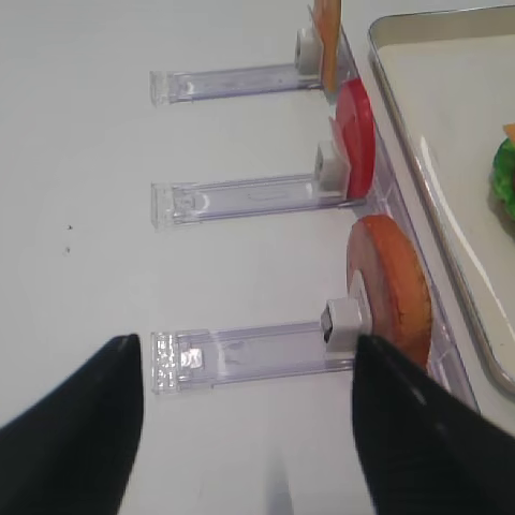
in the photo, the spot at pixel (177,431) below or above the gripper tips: below
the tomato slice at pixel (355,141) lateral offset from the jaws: 76 millimetres right
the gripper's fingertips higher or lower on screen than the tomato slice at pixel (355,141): lower
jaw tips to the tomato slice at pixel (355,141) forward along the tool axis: 247 millimetres
